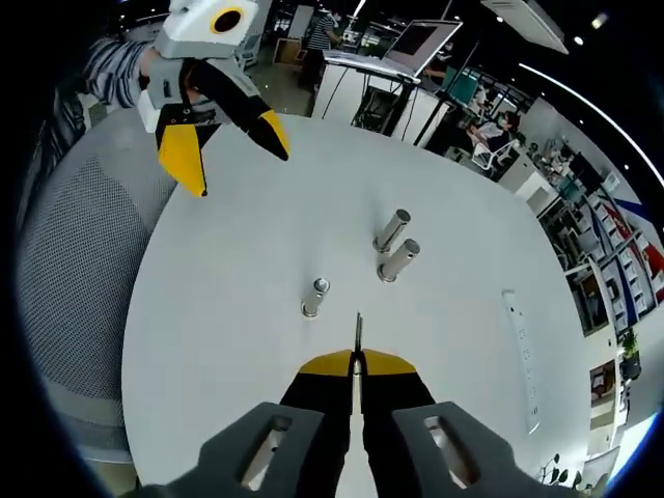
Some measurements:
Prompt: Give me the depth of the spot at pixel <283, 95>. In meters, please.
Response: 2.299 m

Prompt: What's nearer the camera in this picture, the spot at pixel <243, 196> or the spot at pixel <338, 110>?
Response: The spot at pixel <243, 196>

Prompt: What is the depth value of the spot at pixel <437, 220>? In meters, please.
Response: 0.378 m

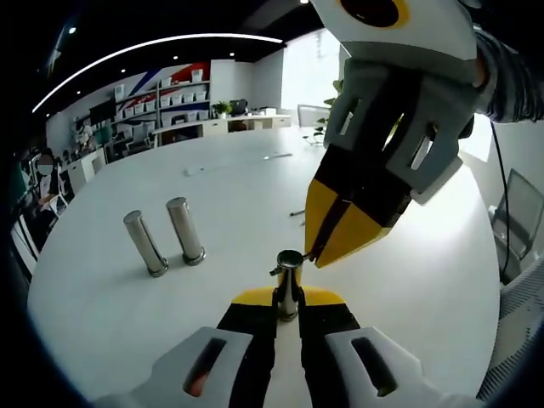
Prompt: Give me the depth of the held metal pin at <289, 274>. In meters, please.
Response: 0.091 m

Prompt: What's nearer the camera in this picture, the spot at pixel <281, 59> or the spot at pixel <199, 213>?
Response: The spot at pixel <199, 213>

Prompt: What is the depth value of the spot at pixel <188, 308>? In meters, please.
Response: 0.114 m

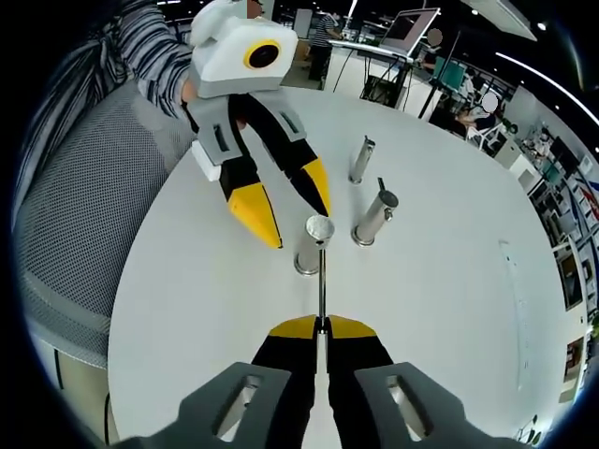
Prompt: Give me the depth of the spot at pixel <168, 231>. In meters, please.
Response: 0.175 m

Prompt: What's nearer the camera in this picture, the spot at pixel <376, 129> or the spot at pixel <413, 324>?
Response: The spot at pixel <413, 324>

Prompt: What is the depth value of the spot at pixel <290, 77>? In meters, please.
Response: 2.748 m

